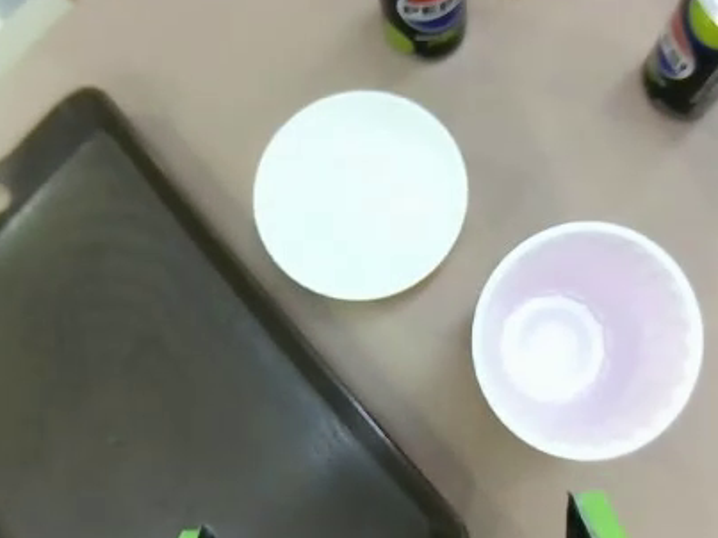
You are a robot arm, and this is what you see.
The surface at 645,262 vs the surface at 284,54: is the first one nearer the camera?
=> yep
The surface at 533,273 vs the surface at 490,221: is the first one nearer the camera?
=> yep
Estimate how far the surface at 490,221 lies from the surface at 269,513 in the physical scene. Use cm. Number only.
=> 21.4
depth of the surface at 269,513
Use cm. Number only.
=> 36.0
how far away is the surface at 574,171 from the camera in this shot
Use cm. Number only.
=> 36.4
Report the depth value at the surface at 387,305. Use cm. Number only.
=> 37.0
